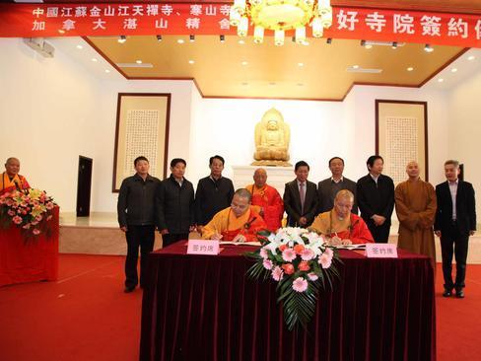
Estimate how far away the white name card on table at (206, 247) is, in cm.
176.5
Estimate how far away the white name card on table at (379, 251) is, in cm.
178.0
